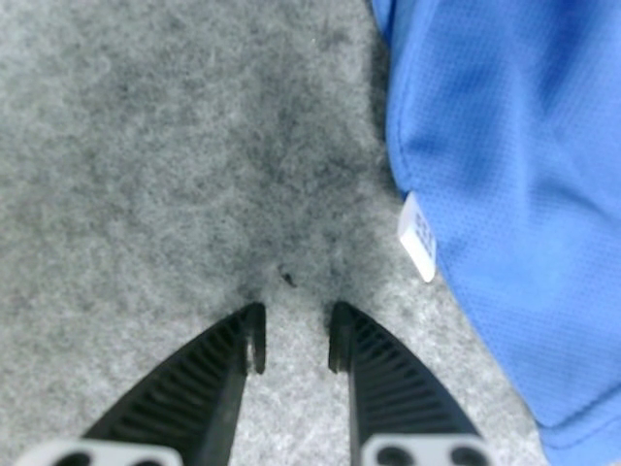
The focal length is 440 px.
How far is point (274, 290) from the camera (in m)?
0.12
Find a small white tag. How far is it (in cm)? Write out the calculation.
Location: (417, 236)
Endpoints: (402, 208), (434, 276)
Apparent size = √((434 - 402)² + (276 - 208)²) = 75 px
Real size ≈ 1.9 cm
Distance = focal length · real size / apparent size = 440 · 1.9 / 75 = 11.1 cm
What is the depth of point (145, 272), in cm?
11.6
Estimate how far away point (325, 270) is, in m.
0.12
